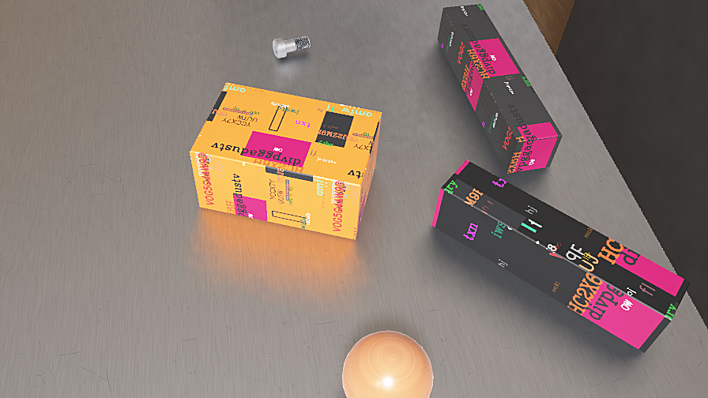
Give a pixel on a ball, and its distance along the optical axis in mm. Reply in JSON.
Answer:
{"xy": [387, 368], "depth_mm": 395}

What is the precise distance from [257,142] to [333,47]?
0.713ft

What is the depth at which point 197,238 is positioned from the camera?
0.515 metres

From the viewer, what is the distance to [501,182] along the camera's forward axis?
0.508 metres

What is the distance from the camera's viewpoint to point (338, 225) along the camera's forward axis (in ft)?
1.685

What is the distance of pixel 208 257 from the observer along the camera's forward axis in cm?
50.5

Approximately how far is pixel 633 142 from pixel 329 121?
2.819 ft

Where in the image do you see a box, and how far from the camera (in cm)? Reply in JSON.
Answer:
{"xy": [287, 159], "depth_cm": 48.6}

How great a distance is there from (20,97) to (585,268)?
1.634 ft

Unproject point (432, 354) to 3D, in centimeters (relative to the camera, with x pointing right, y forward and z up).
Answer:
(5.4, 46.4, -10.7)

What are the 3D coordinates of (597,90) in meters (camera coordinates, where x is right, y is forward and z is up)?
(0.471, 1.303, 0.210)

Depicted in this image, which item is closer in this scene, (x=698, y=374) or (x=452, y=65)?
(x=698, y=374)

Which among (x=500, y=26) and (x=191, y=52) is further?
(x=500, y=26)

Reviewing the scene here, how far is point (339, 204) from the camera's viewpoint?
495 mm

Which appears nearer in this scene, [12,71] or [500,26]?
[12,71]

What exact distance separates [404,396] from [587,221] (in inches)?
9.57

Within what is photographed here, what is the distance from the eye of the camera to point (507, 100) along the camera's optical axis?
22.81 inches

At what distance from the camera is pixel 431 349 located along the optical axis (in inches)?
18.38

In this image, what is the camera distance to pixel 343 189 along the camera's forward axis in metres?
0.481
